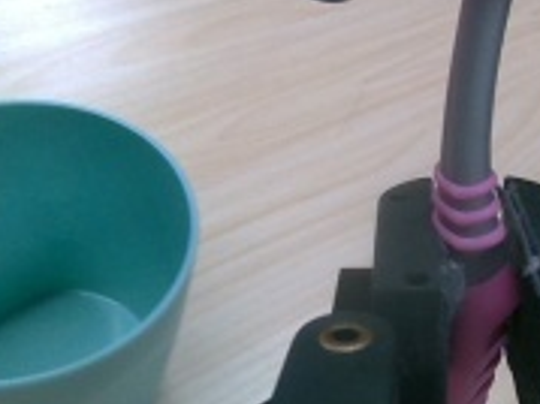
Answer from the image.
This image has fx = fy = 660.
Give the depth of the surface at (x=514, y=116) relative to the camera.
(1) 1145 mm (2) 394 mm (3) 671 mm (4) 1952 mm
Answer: (2) 394 mm
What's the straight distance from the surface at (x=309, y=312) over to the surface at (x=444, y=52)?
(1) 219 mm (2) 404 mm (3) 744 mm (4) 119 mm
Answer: (1) 219 mm
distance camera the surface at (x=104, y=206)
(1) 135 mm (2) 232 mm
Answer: (2) 232 mm
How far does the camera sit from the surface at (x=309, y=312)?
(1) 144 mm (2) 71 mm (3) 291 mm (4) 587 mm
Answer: (3) 291 mm
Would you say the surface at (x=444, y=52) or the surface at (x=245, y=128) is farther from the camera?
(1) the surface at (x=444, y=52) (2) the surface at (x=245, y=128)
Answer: (1) the surface at (x=444, y=52)
